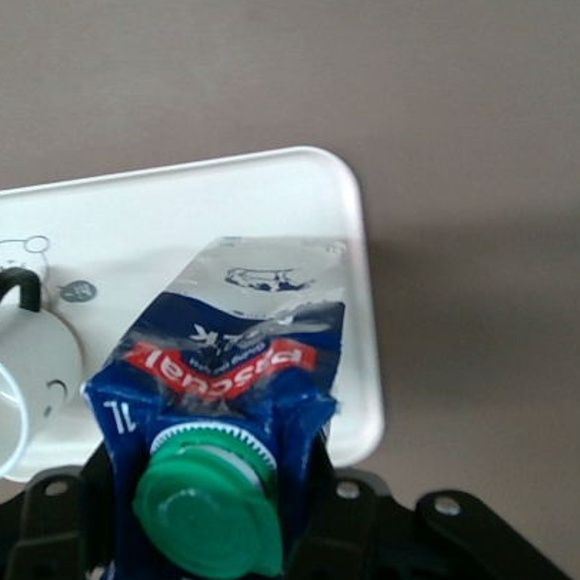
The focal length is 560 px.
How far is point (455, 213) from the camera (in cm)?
34.8
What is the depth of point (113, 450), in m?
0.127
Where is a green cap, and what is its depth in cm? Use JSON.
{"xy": [205, 502], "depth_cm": 11.2}
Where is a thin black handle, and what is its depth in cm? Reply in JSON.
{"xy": [12, 277], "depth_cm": 33.7}
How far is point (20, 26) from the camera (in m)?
0.359
